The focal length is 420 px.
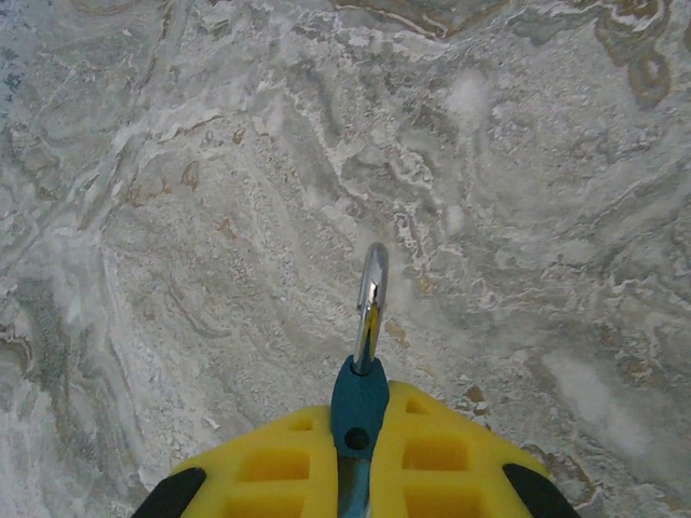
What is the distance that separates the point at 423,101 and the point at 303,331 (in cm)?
10.3

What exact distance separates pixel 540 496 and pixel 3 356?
32.7cm

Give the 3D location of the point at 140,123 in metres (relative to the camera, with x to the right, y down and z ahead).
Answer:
(-0.123, -0.081, 0.251)

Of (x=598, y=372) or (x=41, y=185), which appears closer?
(x=598, y=372)

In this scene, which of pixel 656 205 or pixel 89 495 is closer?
pixel 656 205

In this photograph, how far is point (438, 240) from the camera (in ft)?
0.497

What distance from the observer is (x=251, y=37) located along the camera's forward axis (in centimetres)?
22.1

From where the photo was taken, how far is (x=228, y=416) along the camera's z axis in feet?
0.585

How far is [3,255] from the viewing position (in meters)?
0.295

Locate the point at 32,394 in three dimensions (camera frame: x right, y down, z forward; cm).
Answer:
(-18.5, 7.9, 24.5)

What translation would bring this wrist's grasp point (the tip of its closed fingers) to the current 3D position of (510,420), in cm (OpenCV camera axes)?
(4.9, 1.4, 3.6)

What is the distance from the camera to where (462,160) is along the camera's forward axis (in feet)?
0.503

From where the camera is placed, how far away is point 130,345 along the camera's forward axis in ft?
0.706

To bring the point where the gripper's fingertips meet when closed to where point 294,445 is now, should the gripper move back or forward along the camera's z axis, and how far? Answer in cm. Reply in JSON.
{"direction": "back", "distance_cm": 2.3}

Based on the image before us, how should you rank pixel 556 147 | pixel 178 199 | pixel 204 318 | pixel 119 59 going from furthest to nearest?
pixel 119 59 > pixel 178 199 > pixel 204 318 > pixel 556 147

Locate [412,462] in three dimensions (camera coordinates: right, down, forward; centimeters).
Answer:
(1.1, 3.4, 7.1)

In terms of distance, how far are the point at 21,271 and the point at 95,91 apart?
0.131 meters

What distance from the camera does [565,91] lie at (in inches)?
5.57

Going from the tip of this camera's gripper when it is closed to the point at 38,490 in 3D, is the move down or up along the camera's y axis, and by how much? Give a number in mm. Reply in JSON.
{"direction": "down", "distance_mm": 89}

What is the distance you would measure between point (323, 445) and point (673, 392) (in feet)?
0.334

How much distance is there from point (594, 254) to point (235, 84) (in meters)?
0.184

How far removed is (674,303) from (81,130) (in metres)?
0.331

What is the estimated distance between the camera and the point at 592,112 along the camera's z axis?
0.136 m

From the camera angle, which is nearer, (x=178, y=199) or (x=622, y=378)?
(x=622, y=378)

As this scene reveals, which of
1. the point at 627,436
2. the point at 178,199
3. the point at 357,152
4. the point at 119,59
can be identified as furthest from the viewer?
the point at 119,59

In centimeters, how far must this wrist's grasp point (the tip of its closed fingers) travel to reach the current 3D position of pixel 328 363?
6.9

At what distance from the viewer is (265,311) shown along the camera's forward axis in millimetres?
180
